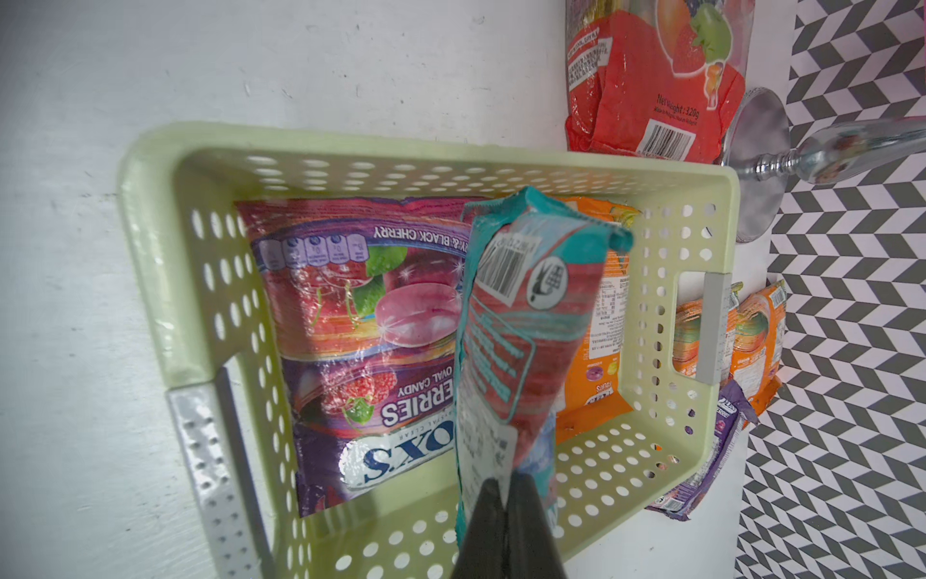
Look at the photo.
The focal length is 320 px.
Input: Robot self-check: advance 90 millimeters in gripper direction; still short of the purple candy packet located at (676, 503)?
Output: yep
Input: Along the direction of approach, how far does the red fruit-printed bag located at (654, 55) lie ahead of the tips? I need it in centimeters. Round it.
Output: Approx. 18 centimeters.
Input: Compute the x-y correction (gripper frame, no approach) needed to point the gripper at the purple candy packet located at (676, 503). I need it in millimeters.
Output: To line the gripper up with the purple candy packet located at (676, 503) in its own frame, it should move 230 millimeters to the right and 294 millimeters down.
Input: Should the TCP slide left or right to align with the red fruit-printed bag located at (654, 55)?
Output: Right, no doubt.
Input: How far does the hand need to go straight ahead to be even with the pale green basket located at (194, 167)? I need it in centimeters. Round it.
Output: Roughly 4 centimeters.
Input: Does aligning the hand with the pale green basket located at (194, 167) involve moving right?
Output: nope
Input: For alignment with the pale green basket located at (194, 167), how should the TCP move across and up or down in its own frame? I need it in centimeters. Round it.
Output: The in-plane displacement from the gripper axis to the pale green basket located at (194, 167) amounts to 9 centimeters to the left and 8 centimeters up.
